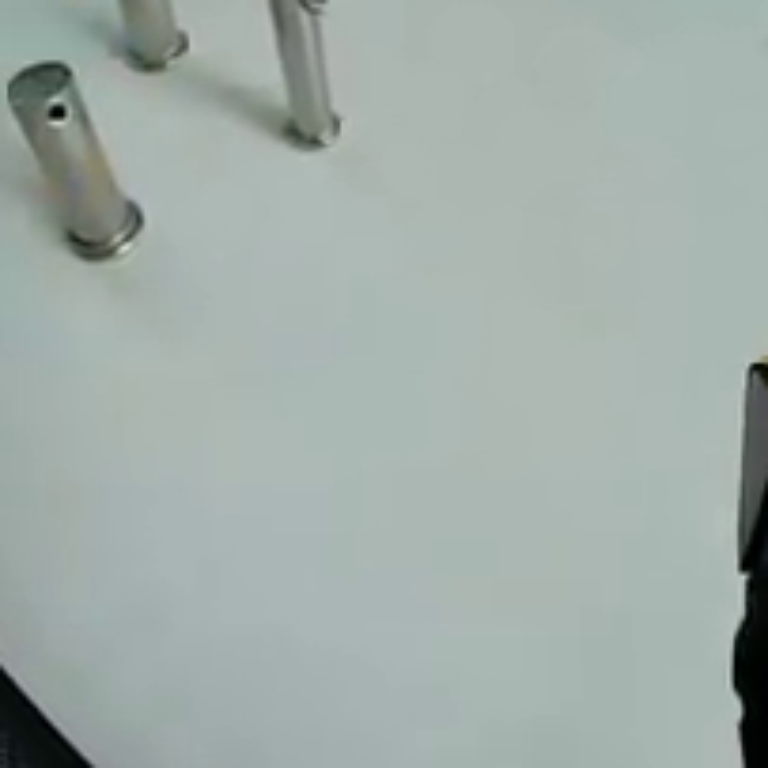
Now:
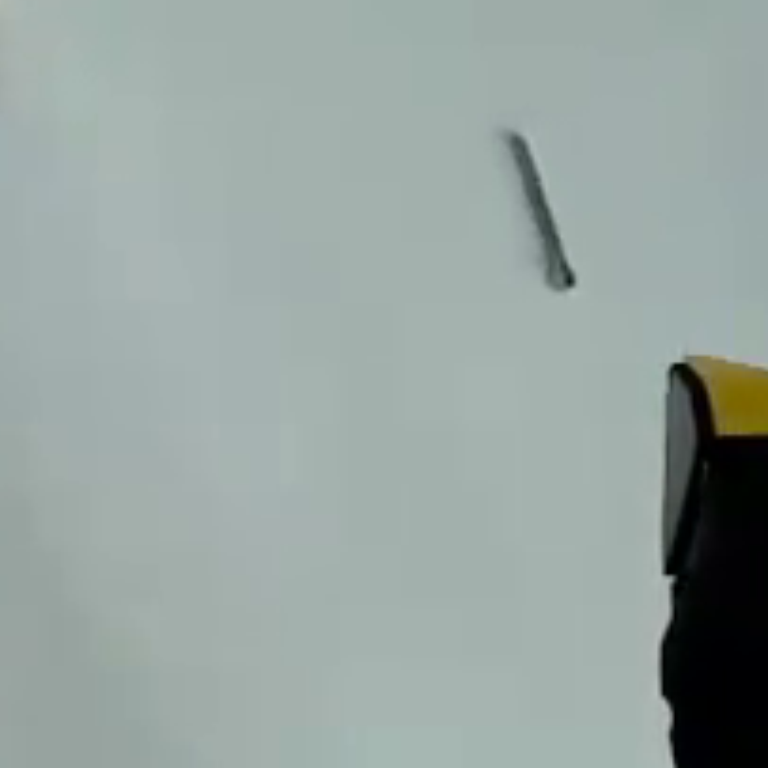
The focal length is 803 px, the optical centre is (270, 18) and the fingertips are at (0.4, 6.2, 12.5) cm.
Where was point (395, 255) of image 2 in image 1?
[767, 139]
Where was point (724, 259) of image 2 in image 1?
out of view
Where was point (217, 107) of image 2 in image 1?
[572, 114]
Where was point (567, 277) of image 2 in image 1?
out of view
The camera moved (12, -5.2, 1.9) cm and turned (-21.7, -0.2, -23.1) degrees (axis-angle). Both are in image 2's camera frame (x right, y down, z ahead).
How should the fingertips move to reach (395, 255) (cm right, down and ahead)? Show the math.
In image 1: (767, 139)
Lens distortion: too large to triangulate
Depth by eye ≈ 22.1 cm
Right of the camera ≈ 3.6 cm
Down from the camera ≈ 6.8 cm
From the fingertips = (right, down, depth) - fingertips = (3.6, 6.8, 22.1) - (0.4, 6.2, 12.5) = (3.2, 0.6, 9.6) cm
Between the fingers? no
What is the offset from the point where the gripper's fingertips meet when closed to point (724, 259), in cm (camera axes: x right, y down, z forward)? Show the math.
In image 1: out of view, so can't triangulate
Depth by eye ≈ 23.0 cm
Right of the camera ≈ 15.2 cm
Down from the camera ≈ 8.1 cm
From the fingertips = (right, down, depth) - fingertips = (15.2, 8.1, 23.0) - (0.4, 6.2, 12.5) = (14.8, 1.9, 10.5) cm
Between the fingers? no
